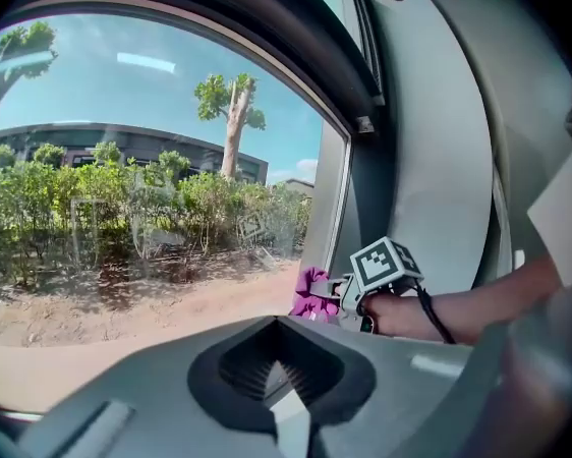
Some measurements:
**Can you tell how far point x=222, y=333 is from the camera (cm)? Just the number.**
7.1

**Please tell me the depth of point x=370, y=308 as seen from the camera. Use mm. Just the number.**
202

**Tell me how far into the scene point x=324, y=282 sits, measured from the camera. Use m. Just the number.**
0.294

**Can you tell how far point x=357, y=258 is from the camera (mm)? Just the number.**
230

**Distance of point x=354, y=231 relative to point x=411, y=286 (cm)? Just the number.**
21.7

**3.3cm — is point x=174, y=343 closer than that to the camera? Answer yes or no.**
no

